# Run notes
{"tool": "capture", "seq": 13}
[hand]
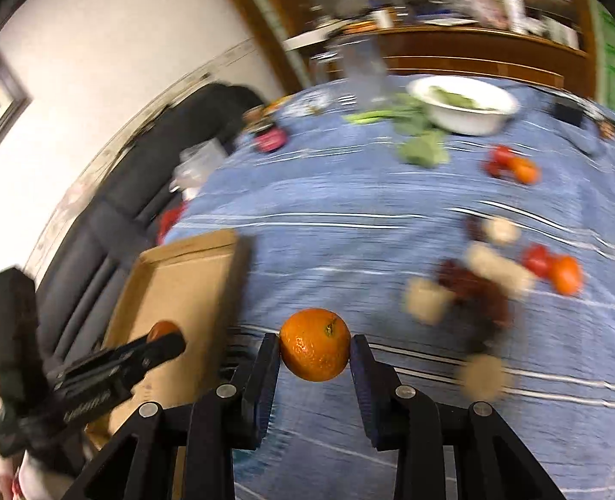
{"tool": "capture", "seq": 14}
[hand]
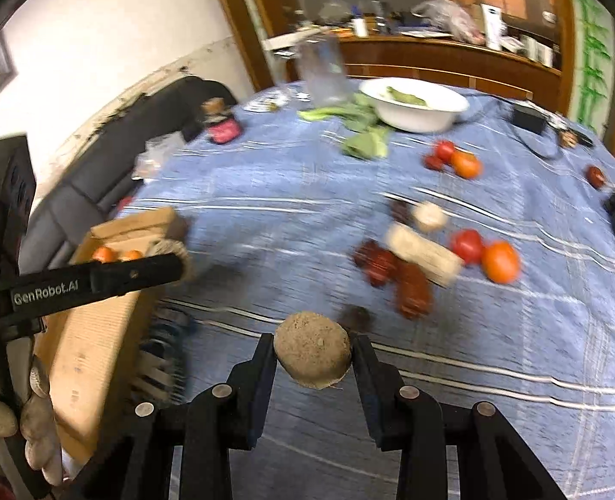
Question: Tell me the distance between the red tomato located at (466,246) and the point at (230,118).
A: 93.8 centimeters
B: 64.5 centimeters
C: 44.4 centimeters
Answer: C

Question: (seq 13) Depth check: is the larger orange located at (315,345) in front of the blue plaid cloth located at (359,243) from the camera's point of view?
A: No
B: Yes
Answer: B

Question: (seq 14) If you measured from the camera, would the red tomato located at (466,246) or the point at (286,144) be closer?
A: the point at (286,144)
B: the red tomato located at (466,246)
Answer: B

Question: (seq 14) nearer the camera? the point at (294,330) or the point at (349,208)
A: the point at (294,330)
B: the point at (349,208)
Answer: A

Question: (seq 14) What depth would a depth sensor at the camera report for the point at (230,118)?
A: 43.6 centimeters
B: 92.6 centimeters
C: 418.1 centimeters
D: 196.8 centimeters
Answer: A

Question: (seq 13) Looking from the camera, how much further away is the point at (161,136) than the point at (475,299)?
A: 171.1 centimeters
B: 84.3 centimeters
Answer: B

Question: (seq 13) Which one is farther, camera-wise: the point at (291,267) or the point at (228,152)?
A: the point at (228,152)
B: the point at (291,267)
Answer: A

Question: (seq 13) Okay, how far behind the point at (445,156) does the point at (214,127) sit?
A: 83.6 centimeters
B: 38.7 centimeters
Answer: A

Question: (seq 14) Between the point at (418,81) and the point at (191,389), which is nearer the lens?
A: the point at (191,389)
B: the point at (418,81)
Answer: A

